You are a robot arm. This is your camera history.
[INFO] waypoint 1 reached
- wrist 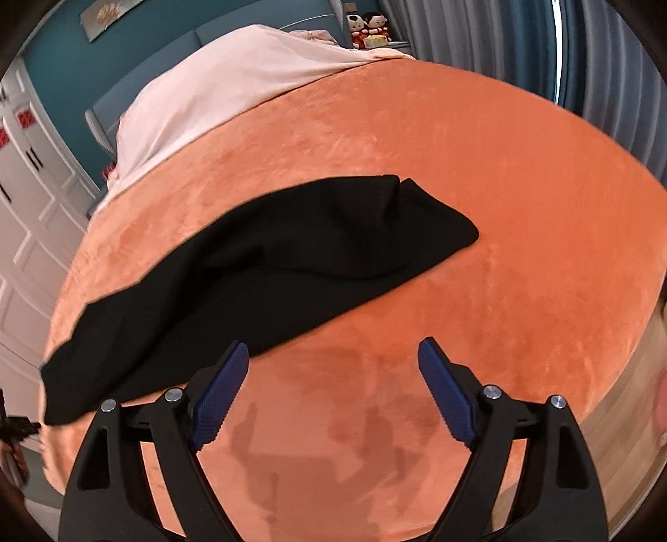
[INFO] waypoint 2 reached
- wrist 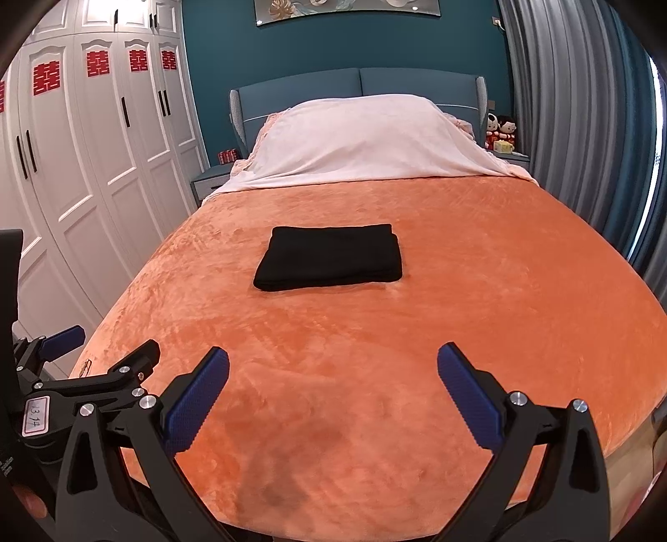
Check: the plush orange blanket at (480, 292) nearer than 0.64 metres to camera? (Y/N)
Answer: Y
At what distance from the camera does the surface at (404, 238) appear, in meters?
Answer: 0.661
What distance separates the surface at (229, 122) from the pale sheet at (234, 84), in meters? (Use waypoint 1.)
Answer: 0.180
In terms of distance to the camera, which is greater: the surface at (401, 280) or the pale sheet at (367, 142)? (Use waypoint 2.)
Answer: pale sheet at (367, 142)
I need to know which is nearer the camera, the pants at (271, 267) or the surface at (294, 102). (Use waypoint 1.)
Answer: pants at (271, 267)
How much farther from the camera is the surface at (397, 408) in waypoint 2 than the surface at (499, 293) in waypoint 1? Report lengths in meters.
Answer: 0.119
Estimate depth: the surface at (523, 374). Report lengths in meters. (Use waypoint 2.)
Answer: 0.310
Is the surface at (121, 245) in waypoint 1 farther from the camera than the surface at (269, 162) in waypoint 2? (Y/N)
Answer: N
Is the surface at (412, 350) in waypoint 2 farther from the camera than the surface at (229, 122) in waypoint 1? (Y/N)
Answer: N
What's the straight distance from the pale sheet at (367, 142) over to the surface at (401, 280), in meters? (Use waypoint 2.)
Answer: 0.796
